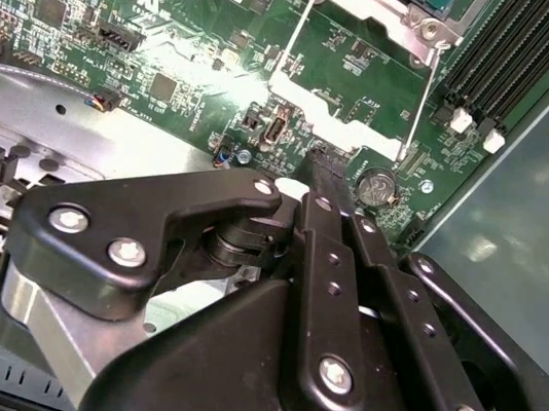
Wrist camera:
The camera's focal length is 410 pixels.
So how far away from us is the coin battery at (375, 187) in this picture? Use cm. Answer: 21.8
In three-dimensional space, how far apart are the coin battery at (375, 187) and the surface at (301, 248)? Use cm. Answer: 13.2
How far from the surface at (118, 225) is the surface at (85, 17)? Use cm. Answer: 15.3
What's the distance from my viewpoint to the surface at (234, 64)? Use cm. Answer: 19.4
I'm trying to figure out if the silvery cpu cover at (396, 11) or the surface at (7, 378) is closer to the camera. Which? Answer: silvery cpu cover at (396, 11)
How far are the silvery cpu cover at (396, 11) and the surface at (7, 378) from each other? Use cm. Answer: 25.2
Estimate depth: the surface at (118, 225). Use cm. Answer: 7.7
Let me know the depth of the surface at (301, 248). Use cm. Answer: 9.7
